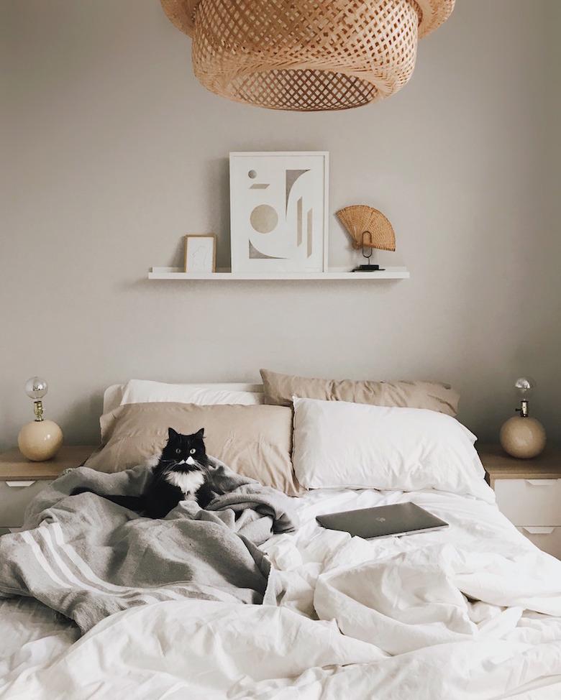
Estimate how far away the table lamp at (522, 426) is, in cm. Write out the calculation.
Opposite edges: (515, 381), (538, 456)
True size ≈ 34.0 cm
Size in the image = √((538 - 515)² + (456 - 381)²) = 78 px
Focal length ≈ 680 px
Distance from the camera = focal length · true size / size in the image = 680 · 34.0 / 78 = 296.4 cm
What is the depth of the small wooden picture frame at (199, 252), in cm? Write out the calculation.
Opposite edges: (200, 235), (200, 274)
True size ≈ 18.4 cm
Size in the image = 274 - 235 = 39 px
Distance from the camera = focal length · true size / size in the image = 680 · 18.4 / 39 = 320.8 cm
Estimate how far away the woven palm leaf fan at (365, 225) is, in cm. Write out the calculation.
Opposite edges: (336, 211), (394, 250)
True size ≈ 32.7 cm
Size in the image = √((394 - 336)² + (250 - 211)²) = 70 px
Distance from the camera = focal length · true size / size in the image = 680 · 32.7 / 70 = 317.7 cm
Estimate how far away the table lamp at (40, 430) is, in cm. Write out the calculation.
Opposite edges: (44, 381), (32, 461)
True size ≈ 36.4 cm
Size in the image = √((44 - 32)² + (461 - 381)²) = 81 px
Distance from the camera = focal length · true size / size in the image = 680 · 36.4 / 81 = 305.6 cm
